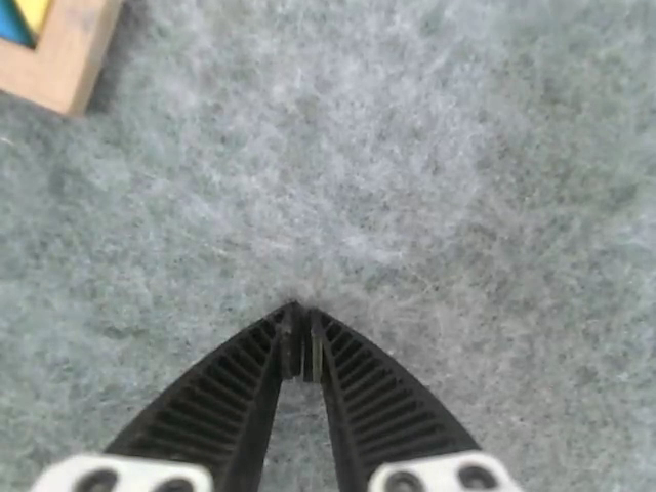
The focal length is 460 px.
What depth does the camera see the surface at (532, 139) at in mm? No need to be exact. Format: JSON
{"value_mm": 120}
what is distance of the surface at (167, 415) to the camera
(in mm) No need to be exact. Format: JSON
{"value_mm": 85}
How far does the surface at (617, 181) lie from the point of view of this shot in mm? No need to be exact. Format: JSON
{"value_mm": 125}
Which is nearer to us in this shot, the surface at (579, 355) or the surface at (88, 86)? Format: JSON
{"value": "surface at (88, 86)"}
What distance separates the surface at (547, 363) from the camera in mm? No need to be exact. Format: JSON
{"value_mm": 132}
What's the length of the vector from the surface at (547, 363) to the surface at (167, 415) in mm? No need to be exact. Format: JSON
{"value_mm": 102}
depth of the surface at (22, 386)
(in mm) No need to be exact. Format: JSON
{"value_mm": 113}
